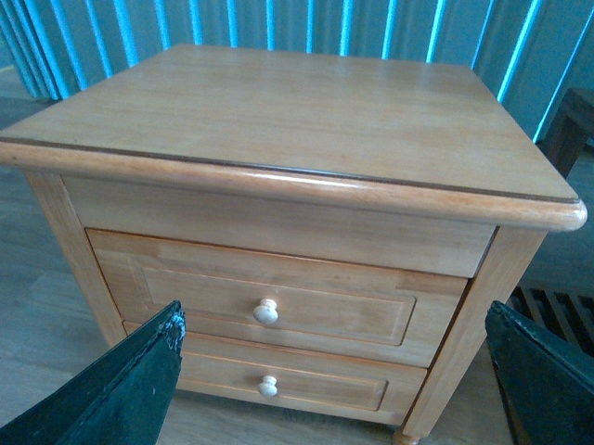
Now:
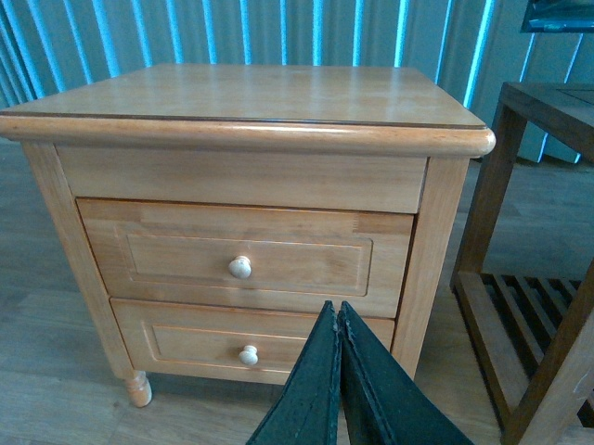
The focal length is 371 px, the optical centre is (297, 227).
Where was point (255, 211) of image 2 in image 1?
[287, 260]
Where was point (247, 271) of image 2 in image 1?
[274, 318]
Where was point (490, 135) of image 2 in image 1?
[581, 211]
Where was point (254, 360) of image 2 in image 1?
[274, 392]
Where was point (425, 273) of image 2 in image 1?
[470, 332]
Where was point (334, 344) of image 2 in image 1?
on the gripper
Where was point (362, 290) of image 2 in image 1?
[397, 341]
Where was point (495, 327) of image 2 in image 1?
hidden
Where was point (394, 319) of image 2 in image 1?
[428, 368]
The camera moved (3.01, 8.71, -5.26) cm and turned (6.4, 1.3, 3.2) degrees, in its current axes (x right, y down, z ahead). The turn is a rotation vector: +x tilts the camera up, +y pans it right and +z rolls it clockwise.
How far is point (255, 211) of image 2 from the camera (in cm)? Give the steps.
Same point in image 1: (287, 260)
Lens distortion: small
Without the rotation = (287, 260) rotated by (-6.4, -1.3, -3.2) degrees = (281, 303)
Disparity in y = 303 - 211 = 92 px
Pixels from centre = 303 - 227 = 76 px
Depth = (focal length * move down - pixels from centre * move ahead) / disparity = (371 * 8.71 - 76 * (-5.26)) / 92 = (3231.41 - (-399.76)) / 92 = 3631.17 / 92 = 39.5 cm
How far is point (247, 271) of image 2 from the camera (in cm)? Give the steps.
Same point in image 1: (274, 318)
Lens distortion: small
Without the rotation = (274, 318) rotated by (-6.4, -1.3, -3.2) degrees = (271, 365)
Disparity in y = 365 - 271 = 94 px
Pixels from centre = 365 - 227 = 138 px
Depth = (focal length * move down - pixels from centre * move ahead) / disparity = (371 * 8.71 - 138 * (-5.26)) / 94 = (3231.41 - (-725.88)) / 94 = 3957.29 / 94 = 42.1 cm
